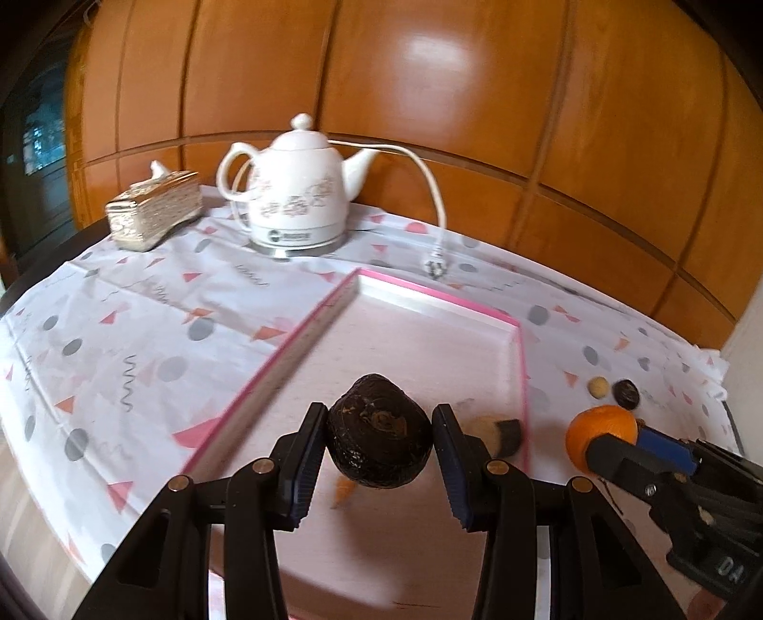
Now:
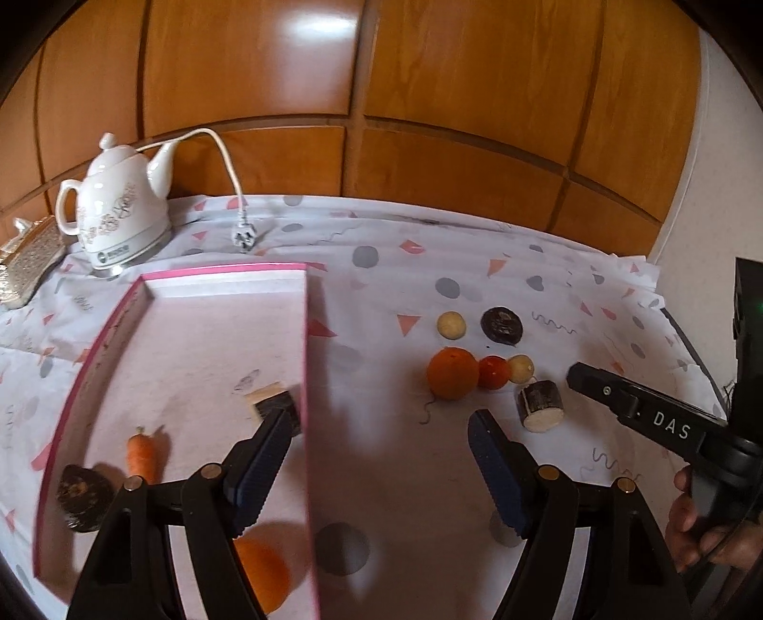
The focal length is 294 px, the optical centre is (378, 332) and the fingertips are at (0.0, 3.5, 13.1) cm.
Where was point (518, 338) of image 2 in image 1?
[635, 406]
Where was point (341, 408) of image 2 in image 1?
[536, 441]
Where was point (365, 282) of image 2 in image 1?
[539, 338]
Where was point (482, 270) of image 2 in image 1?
[611, 345]
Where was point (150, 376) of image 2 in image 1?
[365, 367]
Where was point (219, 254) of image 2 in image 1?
[413, 274]
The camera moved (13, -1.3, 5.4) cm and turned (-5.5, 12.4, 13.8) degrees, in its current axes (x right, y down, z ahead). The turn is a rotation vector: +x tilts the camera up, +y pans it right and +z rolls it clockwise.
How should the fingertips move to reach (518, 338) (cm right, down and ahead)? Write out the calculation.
Match in image 1: (635, 406)
Lens distortion: too large to triangulate
Depth ~ 26.0 cm
Right of the camera ~ 13.5 cm
Down from the camera ~ 0.6 cm
From the fingertips = (right, down, depth) - fingertips = (13.5, 0.6, 26.0) - (0.0, 3.5, 13.1) = (13.5, -2.9, 12.9) cm
Is that point where the fingertips would close? no
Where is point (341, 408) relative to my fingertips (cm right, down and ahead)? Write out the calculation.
Match in image 1: (536, 441)
Lens distortion: too large to triangulate
Depth ~ 19.1 cm
Right of the camera ~ -2.5 cm
Down from the camera ~ 5.1 cm
From the fingertips = (right, down, depth) - fingertips = (-2.5, 5.1, 19.1) - (0.0, 3.5, 13.1) = (-2.5, 1.6, 6.0) cm
Is that point where the fingertips would close? no
